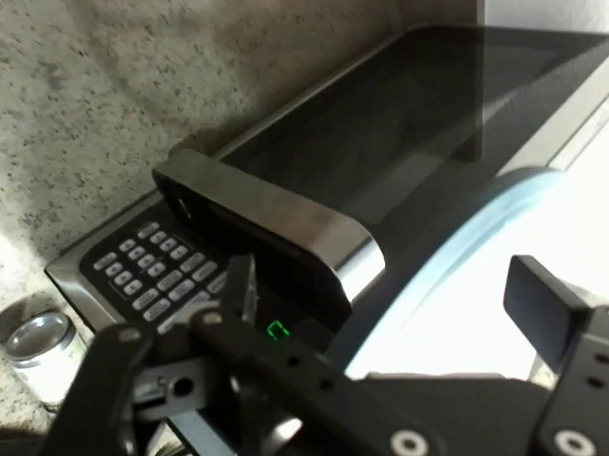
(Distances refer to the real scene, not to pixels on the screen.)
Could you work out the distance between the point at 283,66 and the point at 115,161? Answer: The point at 115,161 lies at a distance from the point at 283,66 of about 19.8cm.
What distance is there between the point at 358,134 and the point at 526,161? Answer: The vector from the point at 358,134 to the point at 526,161 has a length of 13.3cm.
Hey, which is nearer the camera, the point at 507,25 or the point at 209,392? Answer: In the comparison between the point at 507,25 and the point at 209,392, the closer to the camera is the point at 209,392.
